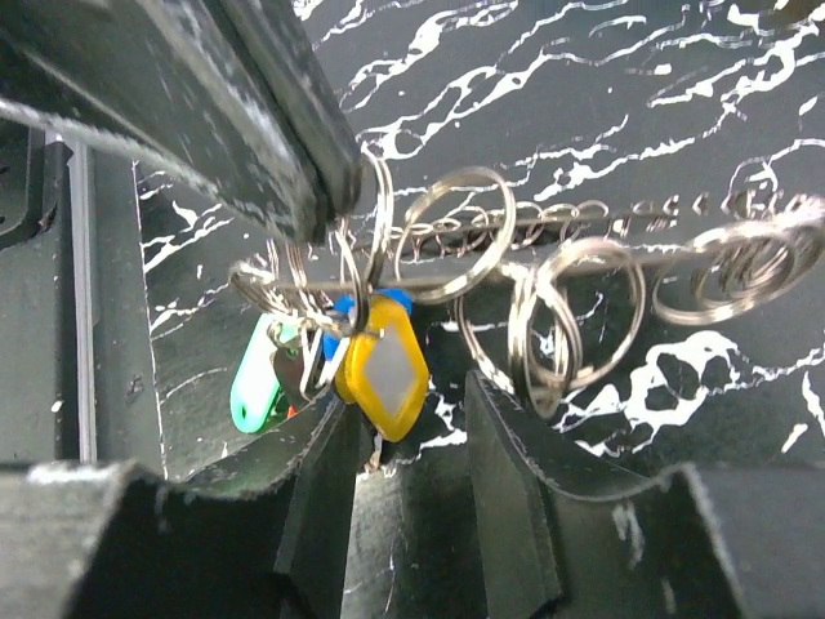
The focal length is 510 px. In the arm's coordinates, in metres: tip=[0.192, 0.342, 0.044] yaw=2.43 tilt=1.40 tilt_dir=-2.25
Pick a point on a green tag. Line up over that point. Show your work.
Green tag: at (255, 399)
Spot straight below the gripper: (411, 380)
Error right in the image ≈ -0.063 m
Error up in the image ≈ 0.008 m, after correcting for the viewing angle (in raw pixels, the point is below the landing spot)
Image right, in the arm's axes = (cos(yaw), sin(yaw)) = (cos(2.43), sin(2.43)) = (-0.757, 0.653)
Image up, in the arm's axes = (-sin(yaw), cos(yaw)) = (-0.653, -0.757)
Move = error right * image right + error up * image up = -0.063 * (-0.757, 0.653) + 0.008 * (-0.653, -0.757) = (0.042, -0.047) m
Goal = tip + move = (0.192, 0.342) + (0.042, -0.047) = (0.234, 0.295) m
Length of the move = sqrt(0.042^2 + (-0.047)^2) = 0.063 m
Lined up before moving (within 0.02 m)? 0.063 >= 0.02, so no
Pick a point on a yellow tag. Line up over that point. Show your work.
Yellow tag: at (400, 396)
Spot straight below the gripper: (411, 380)
Error right in the image ≈ -0.003 m
Error up in the image ≈ -0.006 m
Image right, in the arm's axes = (cos(yaw), sin(yaw)) = (cos(2.43), sin(2.43)) = (-0.757, 0.653)
Image up, in the arm's axes = (-sin(yaw), cos(yaw)) = (-0.653, -0.757)
Move = error right * image right + error up * image up = -0.003 * (-0.757, 0.653) + (-0.006) * (-0.653, -0.757) = (0.006, 0.003) m
Goal = tip + move = (0.192, 0.342) + (0.006, 0.003) = (0.198, 0.345) m
Length of the move = sqrt(0.006^2 + 0.003^2) = 0.007 m
Lined up before moving (within 0.02 m)? 0.007 < 0.02, so yes
